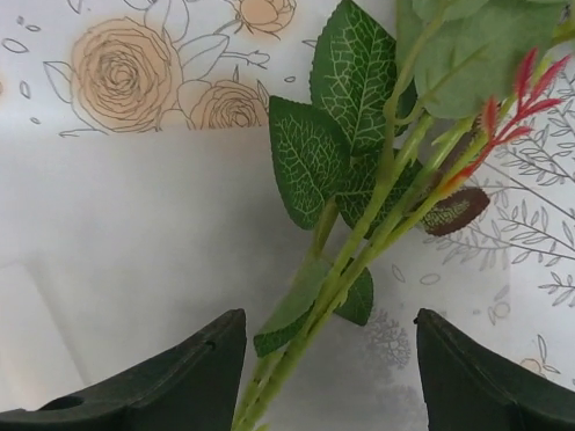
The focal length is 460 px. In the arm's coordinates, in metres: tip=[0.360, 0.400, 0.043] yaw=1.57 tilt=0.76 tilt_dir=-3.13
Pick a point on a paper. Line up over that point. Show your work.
Paper: at (17, 363)
Going straight down, the gripper lands at: (330, 319)
Error right in the picture ≈ -0.120 m
Error up in the picture ≈ -0.022 m
Picture right, in the arm's axes = (cos(yaw), sin(yaw)) = (cos(1.57), sin(1.57)) = (0.001, 1.000)
Picture up, in the arm's axes = (-sin(yaw), cos(yaw)) = (-1.000, 0.001)
Move = error right × picture right + error up × picture up = -0.120 × (0.001, 1.000) + (-0.022) × (-1.000, 0.001) = (0.022, -0.120) m
New position = tip + move = (0.360, 0.400) + (0.022, -0.120) = (0.382, 0.280) m
Distance to move = √(0.022² + (-0.120)²) = 0.122 m
Lined up to begin with (within 0.02 m)? 0.122 ≥ 0.02, so no
